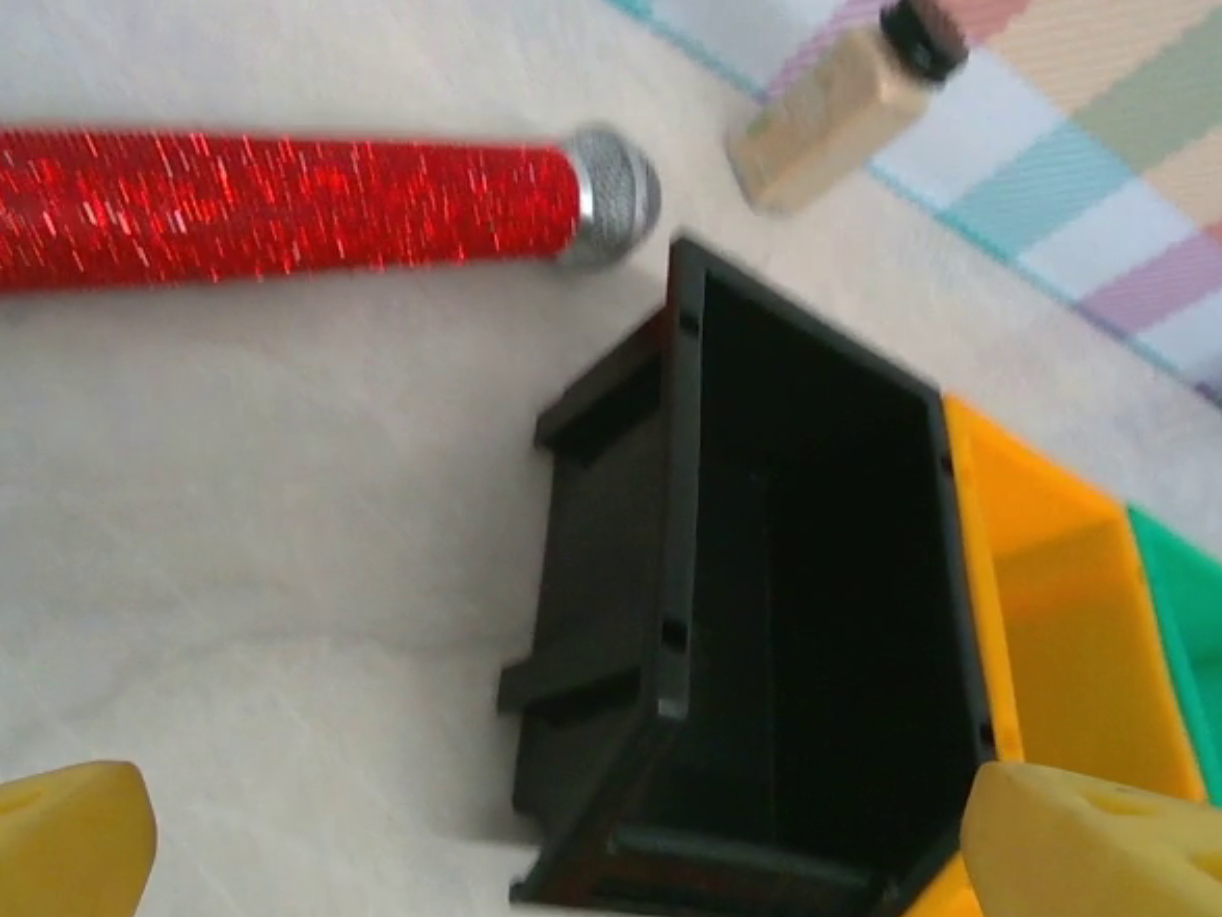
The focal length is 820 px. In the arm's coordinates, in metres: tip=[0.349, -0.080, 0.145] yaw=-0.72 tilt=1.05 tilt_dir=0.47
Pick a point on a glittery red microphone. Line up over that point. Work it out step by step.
Glittery red microphone: at (25, 208)
Spot straight below the gripper: (253, 872)
Gap right in the image ~ -0.082 m
Gap up in the image ~ 0.132 m
Image right, in the arm's axes = (cos(yaw), sin(yaw)) = (cos(-0.72), sin(-0.72)) = (0.752, -0.659)
Image up, in the arm's axes = (-sin(yaw), cos(yaw)) = (0.659, 0.752)
Move = gap right * image right + gap up * image up = -0.082 * (0.752, -0.659) + 0.132 * (0.659, 0.752) = (0.025, 0.153) m
Goal = tip + move = (0.349, -0.080) + (0.025, 0.153) = (0.374, 0.073) m
Distance to move = sqrt(0.025**2 + 0.153**2) = 0.155 m
Lined up already (within 0.02 m)? 0.155 >= 0.02, so no
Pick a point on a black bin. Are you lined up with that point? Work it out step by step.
Black bin: at (751, 701)
Spot straight below the gripper: (253, 872)
Gap right in the image ~ 0.161 m
Gap up in the image ~ 0.059 m
Image right, in the arm's axes = (cos(yaw), sin(yaw)) = (cos(-0.72), sin(-0.72)) = (0.752, -0.659)
Image up, in the arm's axes = (-sin(yaw), cos(yaw)) = (0.659, 0.752)
Move = gap right * image right + gap up * image up = 0.161 * (0.752, -0.659) + 0.059 * (0.659, 0.752) = (0.160, -0.062) m
Goal = tip + move = (0.349, -0.080) + (0.160, -0.062) = (0.509, -0.142) m
Distance to move = sqrt(0.160**2 + (-0.062)**2) = 0.172 m
Lined up (within 0.02 m)? 0.172 >= 0.02, so no
